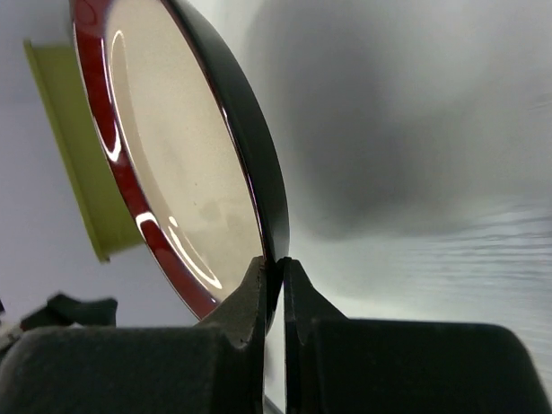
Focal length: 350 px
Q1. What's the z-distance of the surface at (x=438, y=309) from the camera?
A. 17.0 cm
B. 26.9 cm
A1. A

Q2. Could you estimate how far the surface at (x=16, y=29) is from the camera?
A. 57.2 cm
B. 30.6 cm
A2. A

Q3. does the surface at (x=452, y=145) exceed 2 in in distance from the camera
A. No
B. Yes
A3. B

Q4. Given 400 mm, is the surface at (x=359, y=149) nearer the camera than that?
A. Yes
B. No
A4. A

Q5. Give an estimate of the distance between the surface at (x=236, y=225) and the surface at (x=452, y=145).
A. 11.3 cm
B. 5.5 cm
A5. A

